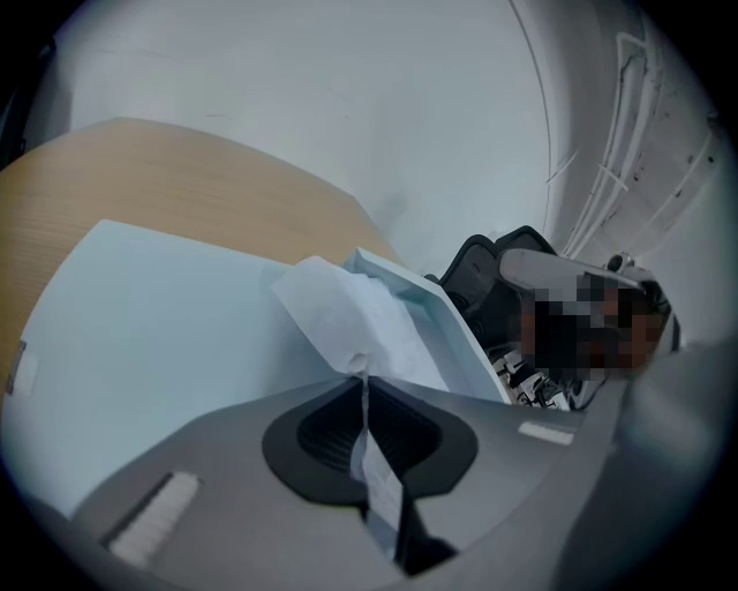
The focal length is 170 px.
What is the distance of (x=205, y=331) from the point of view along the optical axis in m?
0.106

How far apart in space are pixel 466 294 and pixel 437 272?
2.897 ft

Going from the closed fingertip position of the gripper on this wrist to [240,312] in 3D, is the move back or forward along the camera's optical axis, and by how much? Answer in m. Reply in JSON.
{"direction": "forward", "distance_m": 0.025}

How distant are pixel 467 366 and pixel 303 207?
45.1 cm

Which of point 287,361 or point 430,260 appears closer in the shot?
point 287,361

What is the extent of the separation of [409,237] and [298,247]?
975 millimetres

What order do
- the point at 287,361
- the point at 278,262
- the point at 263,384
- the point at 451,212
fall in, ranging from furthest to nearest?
the point at 451,212, the point at 278,262, the point at 287,361, the point at 263,384

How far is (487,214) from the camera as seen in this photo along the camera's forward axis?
3.897 ft

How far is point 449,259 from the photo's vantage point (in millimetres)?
1490

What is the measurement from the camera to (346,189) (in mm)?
709

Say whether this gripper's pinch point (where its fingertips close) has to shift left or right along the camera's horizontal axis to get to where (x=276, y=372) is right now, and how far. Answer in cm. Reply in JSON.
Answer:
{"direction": "left", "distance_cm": 8.1}

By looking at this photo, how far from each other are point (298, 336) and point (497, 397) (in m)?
0.281

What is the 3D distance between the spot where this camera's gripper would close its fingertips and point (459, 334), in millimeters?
221

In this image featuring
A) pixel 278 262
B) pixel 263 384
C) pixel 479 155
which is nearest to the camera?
pixel 263 384

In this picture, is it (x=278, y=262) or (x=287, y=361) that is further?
(x=278, y=262)

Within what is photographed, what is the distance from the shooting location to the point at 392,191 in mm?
793

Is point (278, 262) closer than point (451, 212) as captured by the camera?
Yes

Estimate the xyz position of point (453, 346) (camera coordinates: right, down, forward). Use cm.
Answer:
(14.9, 9.2, 27.2)

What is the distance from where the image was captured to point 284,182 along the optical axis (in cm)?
38.4

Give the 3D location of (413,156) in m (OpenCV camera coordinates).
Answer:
(0.216, -0.632, 0.672)

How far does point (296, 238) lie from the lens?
268 mm

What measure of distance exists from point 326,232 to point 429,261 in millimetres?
1225

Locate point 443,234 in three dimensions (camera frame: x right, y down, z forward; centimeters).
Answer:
(57.1, -43.2, 120.2)

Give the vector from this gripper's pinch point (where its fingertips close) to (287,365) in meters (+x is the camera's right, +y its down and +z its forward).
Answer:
(-0.075, 0.008, 0.024)

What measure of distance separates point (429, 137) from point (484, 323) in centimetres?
89.9

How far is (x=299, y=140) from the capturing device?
478 mm

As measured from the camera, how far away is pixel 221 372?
0.324ft
